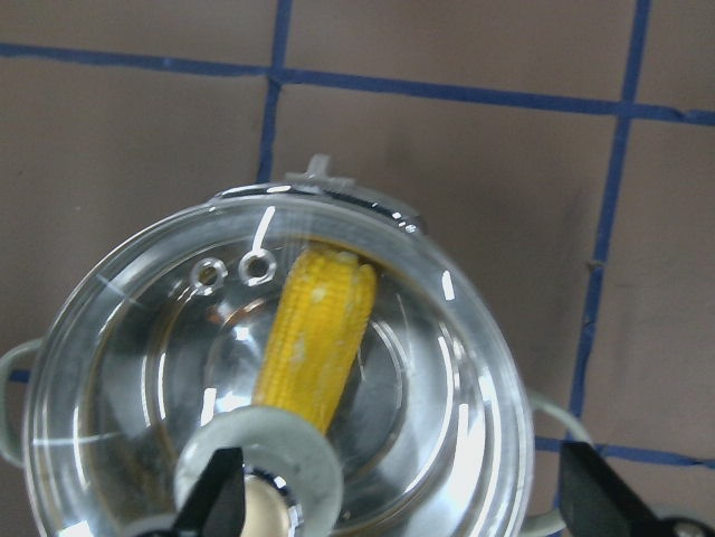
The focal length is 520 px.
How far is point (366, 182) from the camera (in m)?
0.365
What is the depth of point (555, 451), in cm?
37.2
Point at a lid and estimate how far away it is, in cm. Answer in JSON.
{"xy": [221, 310], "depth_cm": 31.9}
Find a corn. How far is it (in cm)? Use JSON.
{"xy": [329, 291], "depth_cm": 27.6}
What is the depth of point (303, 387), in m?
0.279
